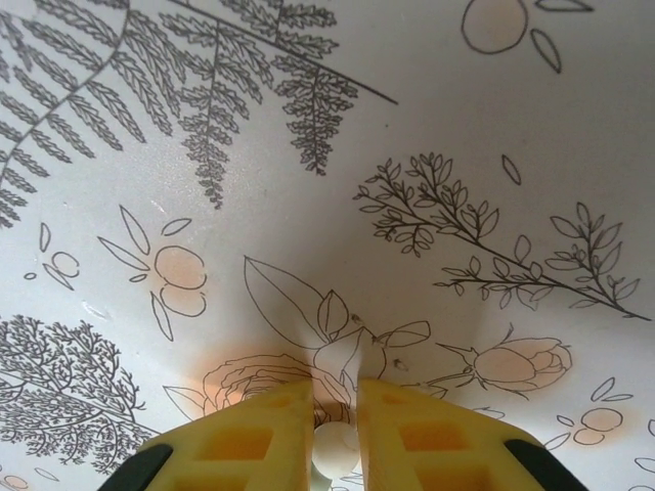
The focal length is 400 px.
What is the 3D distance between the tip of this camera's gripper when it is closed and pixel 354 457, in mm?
18

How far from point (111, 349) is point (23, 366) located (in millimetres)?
27

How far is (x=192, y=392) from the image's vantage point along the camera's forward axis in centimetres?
9.7

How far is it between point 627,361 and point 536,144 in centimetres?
5.2

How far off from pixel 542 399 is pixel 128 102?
101 millimetres

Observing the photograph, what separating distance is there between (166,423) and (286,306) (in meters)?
0.055

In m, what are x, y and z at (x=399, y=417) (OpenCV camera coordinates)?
(0.012, 0.031, 0.071)

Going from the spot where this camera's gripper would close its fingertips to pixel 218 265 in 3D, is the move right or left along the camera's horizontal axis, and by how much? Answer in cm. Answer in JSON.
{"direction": "left", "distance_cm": 2.3}

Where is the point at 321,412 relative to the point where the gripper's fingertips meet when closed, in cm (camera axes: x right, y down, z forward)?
(-0.3, 0.5, 0.4)

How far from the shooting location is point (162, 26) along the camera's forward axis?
0.186ft

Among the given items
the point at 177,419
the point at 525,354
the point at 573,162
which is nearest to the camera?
the point at 573,162

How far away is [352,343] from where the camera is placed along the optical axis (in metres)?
0.084

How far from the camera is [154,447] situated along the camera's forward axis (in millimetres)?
63

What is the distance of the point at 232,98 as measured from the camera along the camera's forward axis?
6.1 centimetres

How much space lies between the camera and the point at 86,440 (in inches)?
4.45

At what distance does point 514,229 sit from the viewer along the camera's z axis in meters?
0.068

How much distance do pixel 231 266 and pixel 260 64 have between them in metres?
0.037

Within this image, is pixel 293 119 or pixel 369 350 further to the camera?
pixel 369 350

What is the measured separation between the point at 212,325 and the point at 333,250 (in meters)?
0.033

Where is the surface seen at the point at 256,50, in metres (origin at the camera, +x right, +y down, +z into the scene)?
(-0.011, -0.028, 0.057)

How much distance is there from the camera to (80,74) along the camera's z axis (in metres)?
0.061

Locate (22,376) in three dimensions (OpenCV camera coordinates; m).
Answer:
(-0.079, 0.034, 0.101)

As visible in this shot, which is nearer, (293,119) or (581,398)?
(293,119)

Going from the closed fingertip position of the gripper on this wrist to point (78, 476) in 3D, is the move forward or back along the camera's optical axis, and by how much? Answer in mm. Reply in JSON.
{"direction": "forward", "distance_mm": 30}

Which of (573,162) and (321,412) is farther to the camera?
(321,412)

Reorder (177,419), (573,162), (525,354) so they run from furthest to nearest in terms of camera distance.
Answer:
(177,419) → (525,354) → (573,162)

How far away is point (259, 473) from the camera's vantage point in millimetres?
57
